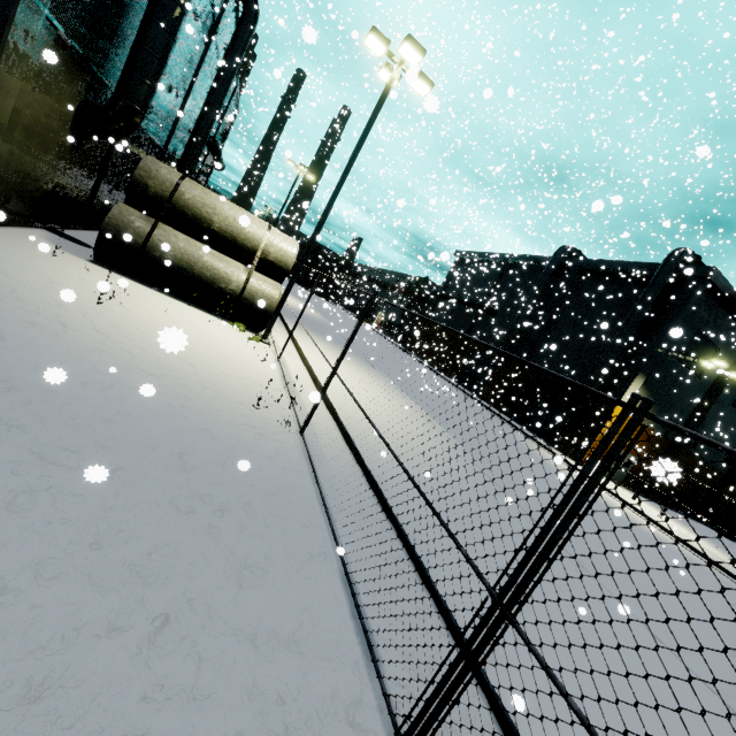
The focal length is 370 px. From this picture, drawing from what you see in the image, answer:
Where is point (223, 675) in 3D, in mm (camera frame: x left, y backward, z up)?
(1024, -2611, -2183)

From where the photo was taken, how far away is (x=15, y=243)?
919cm

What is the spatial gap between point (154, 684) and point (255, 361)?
27.4 feet

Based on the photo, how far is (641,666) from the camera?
531cm

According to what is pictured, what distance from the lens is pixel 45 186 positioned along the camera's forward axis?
455 inches

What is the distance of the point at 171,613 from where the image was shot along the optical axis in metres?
2.83

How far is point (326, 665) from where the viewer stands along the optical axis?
10.1ft

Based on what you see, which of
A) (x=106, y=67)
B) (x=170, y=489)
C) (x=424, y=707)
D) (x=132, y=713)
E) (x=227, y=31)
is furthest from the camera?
(x=227, y=31)

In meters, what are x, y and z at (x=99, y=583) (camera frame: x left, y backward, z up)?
(2.02, -2.77, -1.62)

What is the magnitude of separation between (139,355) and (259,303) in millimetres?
2714

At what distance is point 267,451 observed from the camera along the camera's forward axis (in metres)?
5.91

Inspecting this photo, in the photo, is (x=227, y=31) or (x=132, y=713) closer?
(x=132, y=713)

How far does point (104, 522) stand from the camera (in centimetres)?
325

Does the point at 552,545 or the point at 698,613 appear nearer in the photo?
the point at 552,545

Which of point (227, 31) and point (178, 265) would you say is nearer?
point (178, 265)

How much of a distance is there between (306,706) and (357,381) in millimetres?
11458

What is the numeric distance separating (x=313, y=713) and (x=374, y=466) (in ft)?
14.8

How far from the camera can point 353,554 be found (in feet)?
15.0

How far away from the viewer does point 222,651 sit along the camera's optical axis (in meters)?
2.76

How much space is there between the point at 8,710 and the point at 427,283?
57738 millimetres

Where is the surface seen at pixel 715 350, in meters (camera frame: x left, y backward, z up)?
(-27.06, -28.62, 1.39)

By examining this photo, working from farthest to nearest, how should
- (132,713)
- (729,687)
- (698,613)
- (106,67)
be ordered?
(106,67)
(698,613)
(729,687)
(132,713)

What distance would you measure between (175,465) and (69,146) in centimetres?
1330
